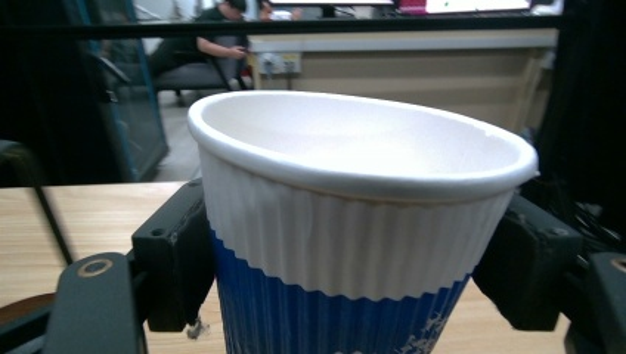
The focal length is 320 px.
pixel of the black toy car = can't see any black toy car
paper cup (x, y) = (355, 221)
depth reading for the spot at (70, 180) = 123 centimeters
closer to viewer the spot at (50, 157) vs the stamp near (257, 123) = no stamp visible
